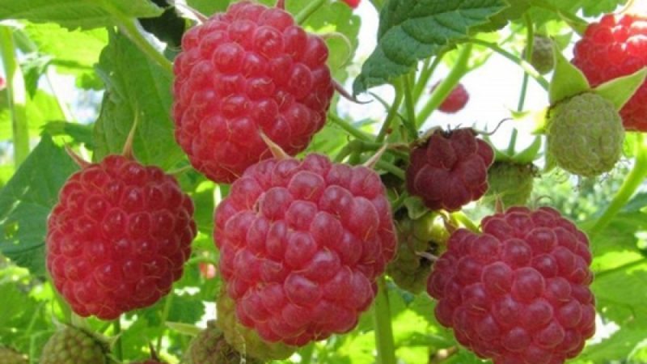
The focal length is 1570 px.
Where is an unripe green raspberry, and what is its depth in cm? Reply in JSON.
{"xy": [585, 135], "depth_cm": 23.4}
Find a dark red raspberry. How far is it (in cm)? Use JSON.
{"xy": [303, 247], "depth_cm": 19.5}
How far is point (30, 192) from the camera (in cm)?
28.6
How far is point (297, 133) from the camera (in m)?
0.209
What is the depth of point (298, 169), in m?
0.201
